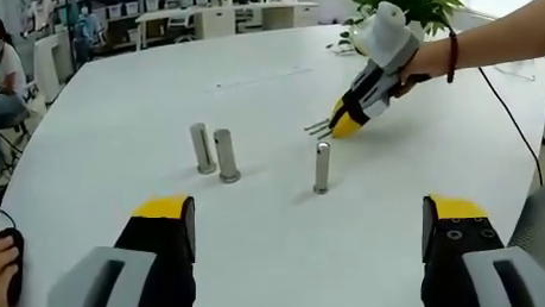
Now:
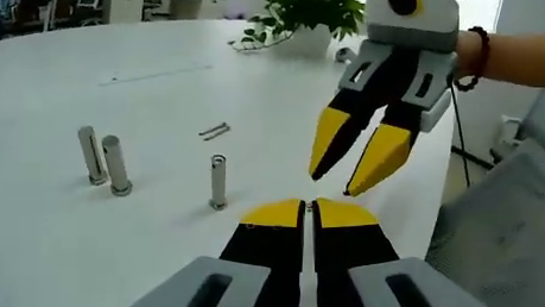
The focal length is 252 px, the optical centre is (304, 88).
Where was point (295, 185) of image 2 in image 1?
[393, 171]
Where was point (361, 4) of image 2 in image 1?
out of view
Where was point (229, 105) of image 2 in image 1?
[331, 103]
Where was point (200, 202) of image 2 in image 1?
[305, 187]
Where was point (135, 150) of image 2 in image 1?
[243, 144]
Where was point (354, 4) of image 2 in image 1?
out of view
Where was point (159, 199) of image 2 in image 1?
[265, 185]
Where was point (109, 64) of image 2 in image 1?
[212, 74]
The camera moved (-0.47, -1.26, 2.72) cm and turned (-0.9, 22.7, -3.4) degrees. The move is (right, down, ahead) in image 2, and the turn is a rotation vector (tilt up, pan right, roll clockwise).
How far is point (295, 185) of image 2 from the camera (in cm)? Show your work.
In image 1: (393, 171)
Lens distortion: too large to triangulate
Depth by eye ≈ 29.5 cm
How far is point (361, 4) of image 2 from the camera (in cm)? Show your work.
In image 1: out of view, so can't triangulate
Depth by eye ≈ 87.1 cm
